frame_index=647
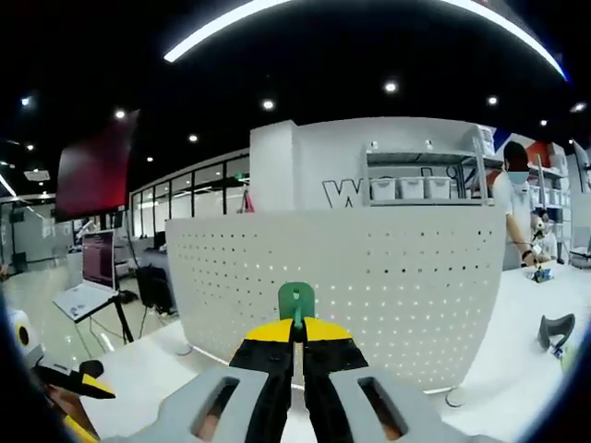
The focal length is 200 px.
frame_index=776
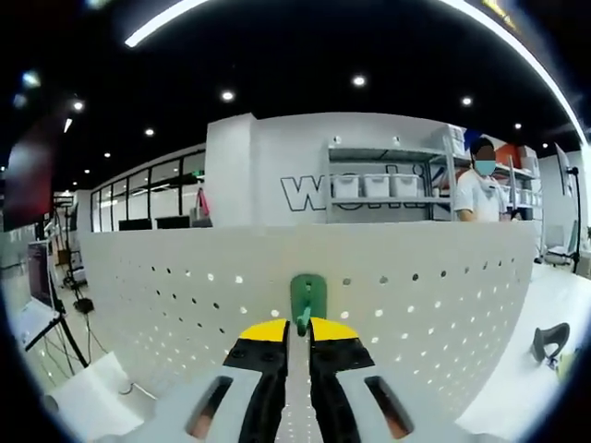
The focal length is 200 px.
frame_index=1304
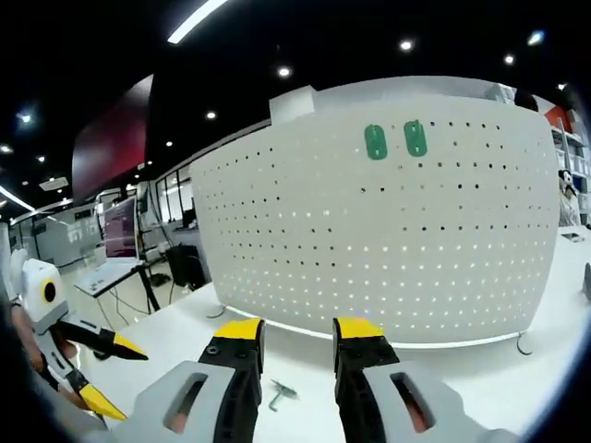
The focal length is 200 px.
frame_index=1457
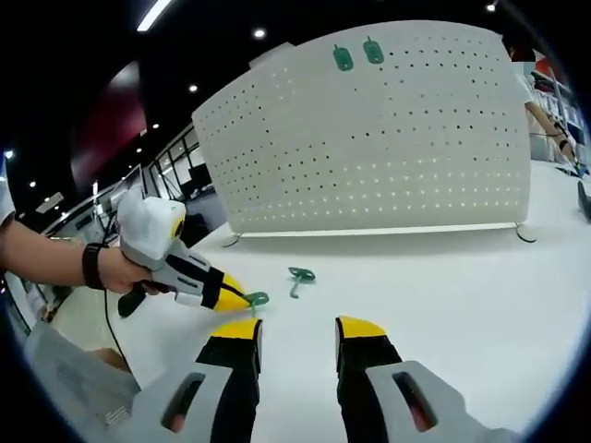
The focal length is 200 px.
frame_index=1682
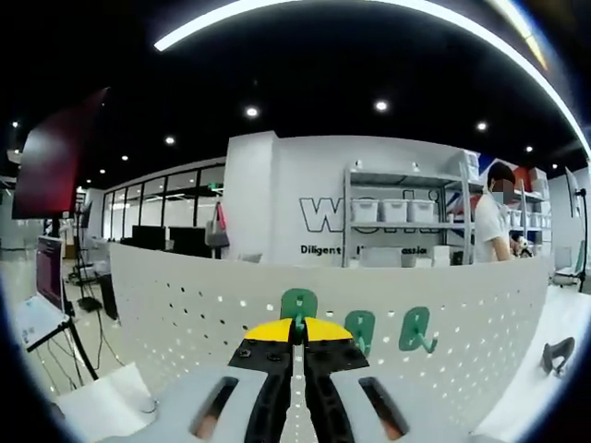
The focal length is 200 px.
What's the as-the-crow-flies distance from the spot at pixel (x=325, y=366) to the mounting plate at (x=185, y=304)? Between the spot at pixel (x=325, y=366) and the mounting plate at (x=185, y=304), the distance is 7.2 in.
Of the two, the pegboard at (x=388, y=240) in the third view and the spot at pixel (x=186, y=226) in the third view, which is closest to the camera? Out of the pegboard at (x=388, y=240) in the third view and the spot at pixel (x=186, y=226) in the third view, closest to the camera is the pegboard at (x=388, y=240) in the third view.
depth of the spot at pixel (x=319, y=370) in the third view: Measured from the camera, the spot at pixel (x=319, y=370) in the third view is 9.5 in away.
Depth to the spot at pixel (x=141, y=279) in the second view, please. By my estimate, the spot at pixel (x=141, y=279) in the second view is 6.2 in from the camera.
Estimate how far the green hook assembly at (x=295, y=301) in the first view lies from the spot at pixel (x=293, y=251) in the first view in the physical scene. The estimated distance from the green hook assembly at (x=295, y=301) in the first view to the spot at pixel (x=293, y=251) in the first view is 6.9 in.
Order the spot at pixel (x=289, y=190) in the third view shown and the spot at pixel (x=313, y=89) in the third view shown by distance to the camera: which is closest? Depth-wise, of the spot at pixel (x=289, y=190) in the third view shown and the spot at pixel (x=313, y=89) in the third view shown, the nearer is the spot at pixel (x=289, y=190) in the third view shown.
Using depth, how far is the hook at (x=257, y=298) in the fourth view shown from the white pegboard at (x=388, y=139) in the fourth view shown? Straight-line distance, the hook at (x=257, y=298) in the fourth view shown to the white pegboard at (x=388, y=139) in the fourth view shown: 12.0 in.
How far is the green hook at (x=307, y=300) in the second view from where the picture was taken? The camera sees the green hook at (x=307, y=300) in the second view at a depth of 5.1 in.
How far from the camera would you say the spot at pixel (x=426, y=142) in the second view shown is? The spot at pixel (x=426, y=142) in the second view shown lies at roughly 87.5 in from the camera.
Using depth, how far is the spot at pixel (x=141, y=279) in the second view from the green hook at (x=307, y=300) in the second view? The direct distance between the spot at pixel (x=141, y=279) in the second view and the green hook at (x=307, y=300) in the second view works out to 7.2 in.
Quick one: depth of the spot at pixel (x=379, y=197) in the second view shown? The spot at pixel (x=379, y=197) in the second view shown lies at roughly 73.9 in from the camera.
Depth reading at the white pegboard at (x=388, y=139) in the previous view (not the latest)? Along the camera's viewing axis, the white pegboard at (x=388, y=139) in the previous view (not the latest) is 10.1 in out.
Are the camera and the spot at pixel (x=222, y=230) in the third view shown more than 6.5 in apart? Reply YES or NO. YES.
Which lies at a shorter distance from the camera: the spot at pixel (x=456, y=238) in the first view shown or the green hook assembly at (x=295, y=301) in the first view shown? Of the spot at pixel (x=456, y=238) in the first view shown and the green hook assembly at (x=295, y=301) in the first view shown, nearest the camera position is the green hook assembly at (x=295, y=301) in the first view shown.
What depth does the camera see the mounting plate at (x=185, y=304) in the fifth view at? From the lens, the mounting plate at (x=185, y=304) in the fifth view is about 7.0 in away.
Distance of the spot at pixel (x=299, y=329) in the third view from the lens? Measured from the camera, the spot at pixel (x=299, y=329) in the third view is 13.8 in away.
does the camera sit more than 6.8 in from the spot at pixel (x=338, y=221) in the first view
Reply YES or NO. YES.
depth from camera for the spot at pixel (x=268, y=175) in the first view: The spot at pixel (x=268, y=175) in the first view is at a depth of 105.9 in.
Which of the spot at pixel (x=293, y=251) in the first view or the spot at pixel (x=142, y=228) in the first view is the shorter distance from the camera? Of the spot at pixel (x=293, y=251) in the first view and the spot at pixel (x=142, y=228) in the first view, the one in front from the camera's view is the spot at pixel (x=293, y=251) in the first view.
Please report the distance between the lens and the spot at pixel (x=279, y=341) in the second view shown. Seen from the camera, the spot at pixel (x=279, y=341) in the second view shown lies at a depth of 3.0 in.
